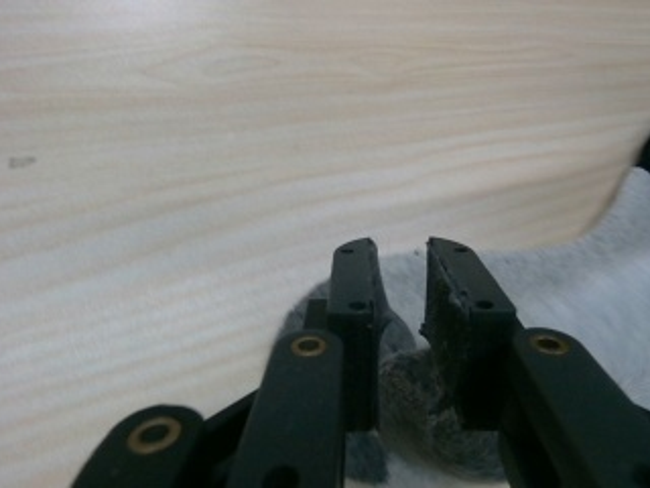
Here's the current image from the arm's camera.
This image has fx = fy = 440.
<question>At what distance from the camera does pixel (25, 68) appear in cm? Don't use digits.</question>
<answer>nineteen centimetres</answer>
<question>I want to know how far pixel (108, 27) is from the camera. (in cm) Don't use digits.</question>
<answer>twenty centimetres</answer>
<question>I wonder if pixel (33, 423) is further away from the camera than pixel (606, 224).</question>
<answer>no</answer>
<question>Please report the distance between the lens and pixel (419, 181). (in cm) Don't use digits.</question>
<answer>twenty-two centimetres</answer>
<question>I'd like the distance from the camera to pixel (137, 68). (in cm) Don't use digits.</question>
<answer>twenty centimetres</answer>
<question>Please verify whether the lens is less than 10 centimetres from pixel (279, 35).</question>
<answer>no</answer>
